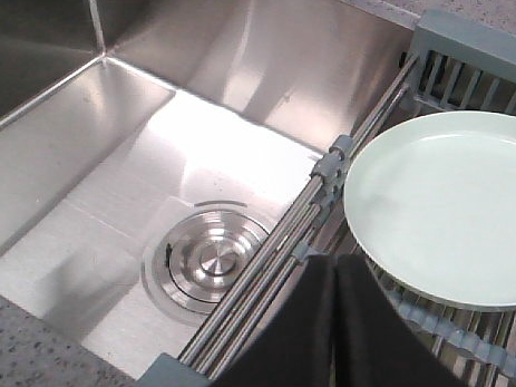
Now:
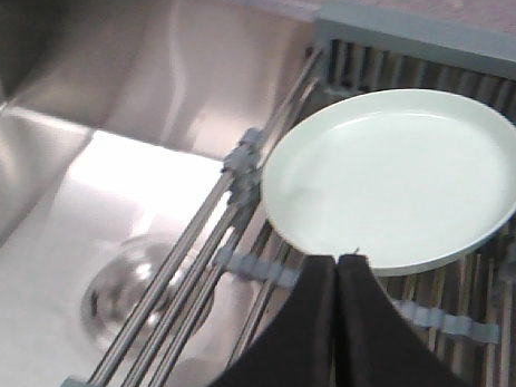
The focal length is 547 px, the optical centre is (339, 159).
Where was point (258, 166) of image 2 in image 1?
[344, 171]
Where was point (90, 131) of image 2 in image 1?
[174, 88]
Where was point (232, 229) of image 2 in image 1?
[312, 227]
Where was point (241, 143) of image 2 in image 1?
[332, 148]
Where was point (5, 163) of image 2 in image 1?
[94, 110]
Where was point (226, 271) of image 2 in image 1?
[299, 264]
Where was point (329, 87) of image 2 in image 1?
[418, 95]
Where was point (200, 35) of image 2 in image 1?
[298, 21]
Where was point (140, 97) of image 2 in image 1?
[228, 69]
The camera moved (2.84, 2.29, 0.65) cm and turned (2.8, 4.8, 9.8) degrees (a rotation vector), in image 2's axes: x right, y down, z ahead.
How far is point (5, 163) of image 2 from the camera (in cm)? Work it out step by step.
Match in image 1: (94, 110)
Lens distortion: small
Corrected for the turn = (94, 110) rotated by (-2.8, -4.8, -9.8) degrees = (35, 183)
Disparity in x = 35 − 5 = 30 px
Pixels from centre = 35 − 339 = -304 px
Depth = (focal length × move right − pixels from centre × move ahead) ÷ disparity = (547 × 2.84 − (-304) × 0.65) ÷ 30 = (1553.48 − (-197.6)) ÷ 30 = 1751.08 ÷ 30 = 58.4 cm
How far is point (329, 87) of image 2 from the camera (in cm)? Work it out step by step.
Match in image 1: (418, 95)
Lens distortion: small
Corrected for the turn = (418, 95) rotated by (-2.8, -4.8, -9.8) degrees = (362, 114)
Disparity in x = 362 − 329 = 33 px
Pixels from centre = 362 − 339 = 23 px
Depth = (focal length × move right − pixels from centre × move ahead) ÷ disparity = (547 × 2.84 − 23 × 0.65) ÷ 33 = (1553.48 − 14.95) ÷ 33 = 1538.53 ÷ 33 = 46.6 cm
